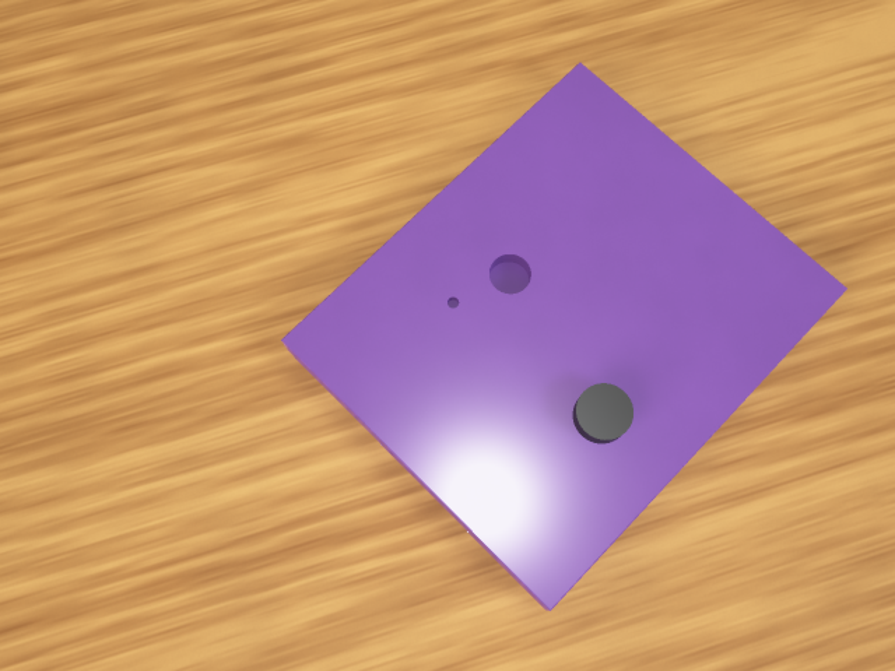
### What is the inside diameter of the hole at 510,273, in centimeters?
1.7

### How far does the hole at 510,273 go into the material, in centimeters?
0.9

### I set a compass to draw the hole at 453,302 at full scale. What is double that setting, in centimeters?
0.5

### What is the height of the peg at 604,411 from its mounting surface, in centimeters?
1.0

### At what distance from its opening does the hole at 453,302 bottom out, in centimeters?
0.4

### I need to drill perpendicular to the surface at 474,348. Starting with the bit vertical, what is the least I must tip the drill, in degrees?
0

